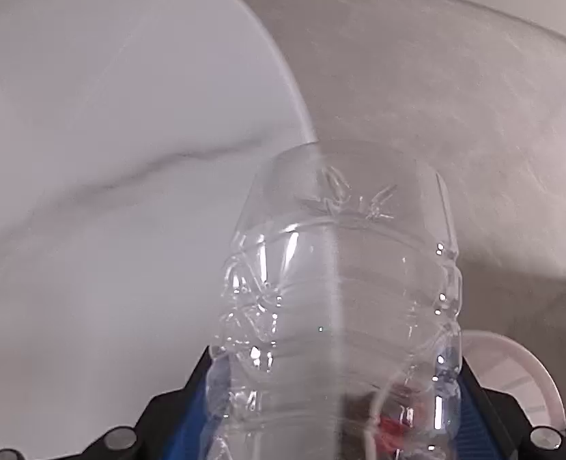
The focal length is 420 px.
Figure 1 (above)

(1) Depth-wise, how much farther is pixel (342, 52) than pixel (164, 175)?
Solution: 113.7 cm behind.
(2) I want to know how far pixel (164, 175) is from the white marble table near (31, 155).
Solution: About 13.3 cm, straight-line.
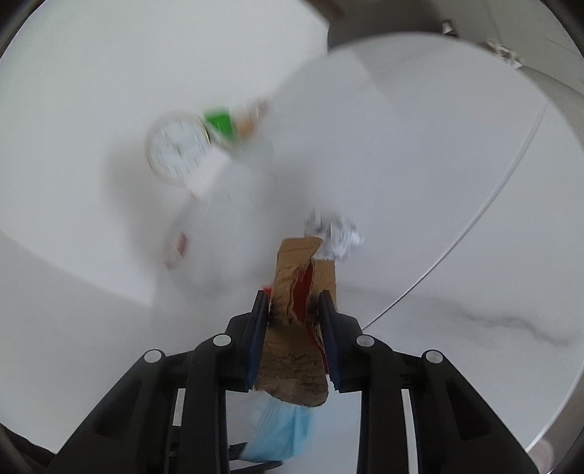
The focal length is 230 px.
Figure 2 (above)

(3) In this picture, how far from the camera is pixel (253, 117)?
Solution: Maybe 69.5 cm.
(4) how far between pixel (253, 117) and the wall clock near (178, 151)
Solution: Roughly 30.0 cm in a straight line.
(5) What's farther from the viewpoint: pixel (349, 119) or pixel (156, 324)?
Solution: It would be pixel (156, 324).
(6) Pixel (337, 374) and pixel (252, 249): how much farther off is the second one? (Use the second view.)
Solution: The gap is 34.9 cm.
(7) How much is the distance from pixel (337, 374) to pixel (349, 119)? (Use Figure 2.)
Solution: About 40.6 cm apart.
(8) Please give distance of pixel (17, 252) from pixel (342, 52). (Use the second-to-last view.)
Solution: That's roughly 139.8 cm.
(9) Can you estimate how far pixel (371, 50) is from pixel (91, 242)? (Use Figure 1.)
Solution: roughly 142.4 cm
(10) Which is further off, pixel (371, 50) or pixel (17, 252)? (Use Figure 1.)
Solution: The farther one is pixel (371, 50).
